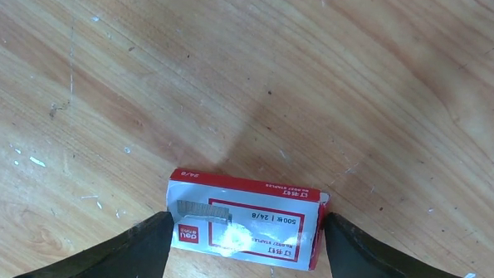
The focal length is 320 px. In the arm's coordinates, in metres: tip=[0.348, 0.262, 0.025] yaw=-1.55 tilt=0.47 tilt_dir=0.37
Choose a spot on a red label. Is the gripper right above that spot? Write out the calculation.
Red label: at (189, 233)
Where the gripper would land: (247, 220)
Offset right in the image ≈ -0.027 m
Offset up in the image ≈ -0.007 m
Image right, in the arm's axes = (cos(yaw), sin(yaw)) = (cos(-1.55), sin(-1.55)) = (0.021, -1.000)
Image up, in the arm's axes = (-sin(yaw), cos(yaw)) = (1.000, 0.021)
Move = offset right · image right + offset up · image up = -0.027 · (0.021, -1.000) + (-0.007) · (1.000, 0.021) = (-0.008, 0.027) m
New position = tip + move = (0.348, 0.262) + (-0.008, 0.027) = (0.340, 0.289) m
Distance to move = √((-0.008)² + 0.027²) = 0.028 m
Lined up (within 0.02 m)? 0.028 ≥ 0.02, so no
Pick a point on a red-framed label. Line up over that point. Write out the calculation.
Red-framed label: at (256, 208)
Where the gripper would land: (247, 220)
Offset right in the image ≈ 0.005 m
Offset up in the image ≈ 0.009 m
Image right, in the arm's axes = (cos(yaw), sin(yaw)) = (cos(-1.55), sin(-1.55)) = (0.021, -1.000)
Image up, in the arm's axes = (-sin(yaw), cos(yaw)) = (1.000, 0.021)
Move = offset right · image right + offset up · image up = 0.005 · (0.021, -1.000) + 0.009 · (1.000, 0.021) = (0.009, -0.005) m
New position = tip + move = (0.348, 0.262) + (0.009, -0.005) = (0.357, 0.257) m
Distance to move = √(0.009² + (-0.005)²) = 0.010 m
Lined up before the move (within 0.02 m)? 0.010 < 0.02, so yes
